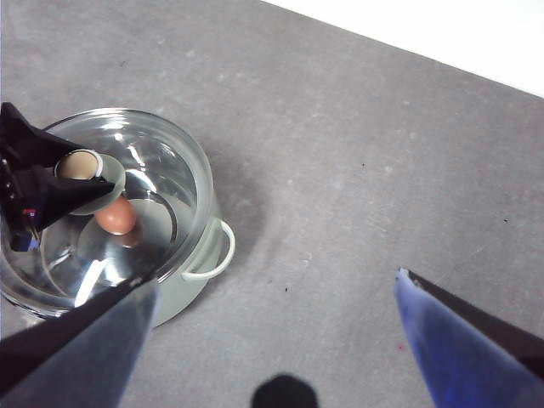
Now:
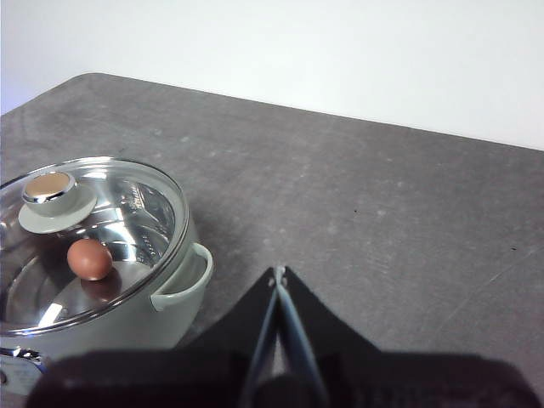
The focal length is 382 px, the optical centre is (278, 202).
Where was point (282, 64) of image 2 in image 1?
out of view
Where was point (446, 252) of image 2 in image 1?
[442, 218]
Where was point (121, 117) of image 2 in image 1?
[118, 15]
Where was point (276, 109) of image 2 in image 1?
[292, 18]
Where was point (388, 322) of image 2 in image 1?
[377, 285]
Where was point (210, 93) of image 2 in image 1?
out of view
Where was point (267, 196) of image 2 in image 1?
[277, 139]
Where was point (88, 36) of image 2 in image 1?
out of view
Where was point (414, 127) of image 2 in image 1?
[439, 60]
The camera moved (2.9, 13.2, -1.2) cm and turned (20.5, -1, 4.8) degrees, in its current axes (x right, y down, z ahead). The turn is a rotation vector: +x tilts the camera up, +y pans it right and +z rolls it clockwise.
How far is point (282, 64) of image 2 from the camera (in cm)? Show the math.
In image 1: out of view, so can't triangulate
Estimated depth ~ 82.0 cm
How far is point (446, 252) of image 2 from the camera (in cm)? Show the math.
In image 1: (442, 218)
Lens distortion: small
Without the rotation = (442, 218) rotated by (-20.5, 1, -4.8) degrees = (470, 348)
Shift in y = 348 - 252 = 96 px
Pixels from centre = 348 - 202 = 146 px
Depth = (focal length * move down - pixels from centre * move ahead) / shift = (382 * 13.2 - 146 * (-1.2)) / 96 = (5042.4 - (-175.2)) / 96 = 5217.6 / 96 = 54.4 cm
